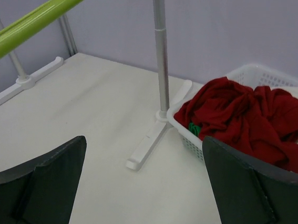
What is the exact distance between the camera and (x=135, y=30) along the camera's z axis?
72.1cm

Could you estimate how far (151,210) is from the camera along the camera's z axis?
0.393 metres

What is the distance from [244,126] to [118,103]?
0.387 metres

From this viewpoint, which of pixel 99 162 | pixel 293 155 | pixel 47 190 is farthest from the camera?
pixel 99 162

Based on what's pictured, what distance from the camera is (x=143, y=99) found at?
2.161 feet

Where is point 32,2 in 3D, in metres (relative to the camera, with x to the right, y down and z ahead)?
(-0.428, -0.400, 0.745)

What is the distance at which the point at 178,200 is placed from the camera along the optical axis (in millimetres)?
406

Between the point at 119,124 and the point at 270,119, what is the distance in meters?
0.365

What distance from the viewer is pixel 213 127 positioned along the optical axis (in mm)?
383

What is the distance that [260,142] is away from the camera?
343 mm

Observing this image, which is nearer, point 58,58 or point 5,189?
point 5,189

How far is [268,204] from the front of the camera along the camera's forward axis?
7.1 centimetres

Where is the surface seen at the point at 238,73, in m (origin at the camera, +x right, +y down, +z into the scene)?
(0.247, -0.105, 0.567)

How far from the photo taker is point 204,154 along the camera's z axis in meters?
0.148

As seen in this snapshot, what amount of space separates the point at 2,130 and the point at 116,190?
0.403 m

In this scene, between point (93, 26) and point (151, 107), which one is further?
point (93, 26)

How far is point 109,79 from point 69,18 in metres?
0.341

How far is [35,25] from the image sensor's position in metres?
0.147

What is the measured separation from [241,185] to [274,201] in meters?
0.023

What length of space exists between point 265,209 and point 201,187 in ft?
1.238

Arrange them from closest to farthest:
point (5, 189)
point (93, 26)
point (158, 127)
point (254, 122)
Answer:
point (5, 189)
point (254, 122)
point (158, 127)
point (93, 26)

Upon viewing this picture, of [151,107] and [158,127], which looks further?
[151,107]

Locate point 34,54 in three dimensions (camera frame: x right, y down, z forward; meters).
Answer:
(-0.458, -0.230, 0.812)
